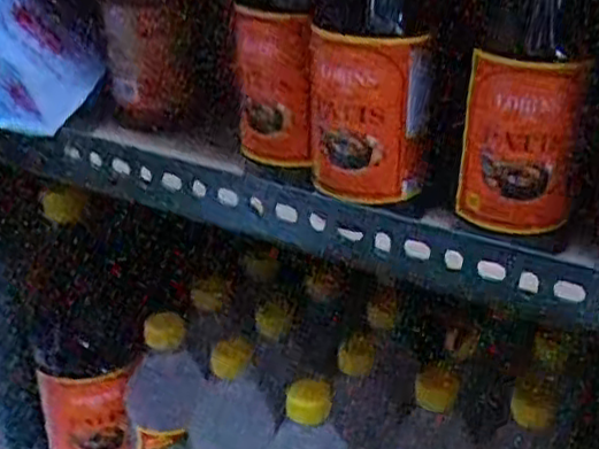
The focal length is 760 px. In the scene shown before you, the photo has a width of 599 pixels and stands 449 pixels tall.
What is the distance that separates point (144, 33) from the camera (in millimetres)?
484

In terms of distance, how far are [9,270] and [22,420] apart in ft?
0.479

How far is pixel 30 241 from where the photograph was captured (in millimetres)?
577

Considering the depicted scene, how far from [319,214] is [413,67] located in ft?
0.296

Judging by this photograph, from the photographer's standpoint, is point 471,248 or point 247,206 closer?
point 471,248

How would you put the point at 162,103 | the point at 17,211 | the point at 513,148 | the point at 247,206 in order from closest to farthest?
1. the point at 513,148
2. the point at 247,206
3. the point at 162,103
4. the point at 17,211

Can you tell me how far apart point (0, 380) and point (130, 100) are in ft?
0.906

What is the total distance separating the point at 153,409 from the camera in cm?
60.6

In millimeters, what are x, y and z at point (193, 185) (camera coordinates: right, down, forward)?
(-57, -21, 430)

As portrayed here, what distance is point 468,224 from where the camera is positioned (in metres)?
0.369

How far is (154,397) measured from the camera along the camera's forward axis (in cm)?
60.2

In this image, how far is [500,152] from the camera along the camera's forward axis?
0.343m

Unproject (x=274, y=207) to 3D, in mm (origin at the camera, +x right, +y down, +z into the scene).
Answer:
(-13, -9, 406)

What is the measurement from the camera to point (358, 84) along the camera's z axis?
1.180 ft

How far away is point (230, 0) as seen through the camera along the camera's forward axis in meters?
0.409

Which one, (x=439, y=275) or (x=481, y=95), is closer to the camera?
(x=481, y=95)

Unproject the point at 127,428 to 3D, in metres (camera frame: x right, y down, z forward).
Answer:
(-0.135, 0.162, 0.618)

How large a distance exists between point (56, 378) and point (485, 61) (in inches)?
17.02

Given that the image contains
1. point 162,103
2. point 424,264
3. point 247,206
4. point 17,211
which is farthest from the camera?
point 17,211

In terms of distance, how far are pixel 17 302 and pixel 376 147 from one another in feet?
1.142

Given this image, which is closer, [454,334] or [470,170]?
[470,170]

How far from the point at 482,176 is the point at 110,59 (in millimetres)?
269

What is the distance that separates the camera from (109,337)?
0.595 meters
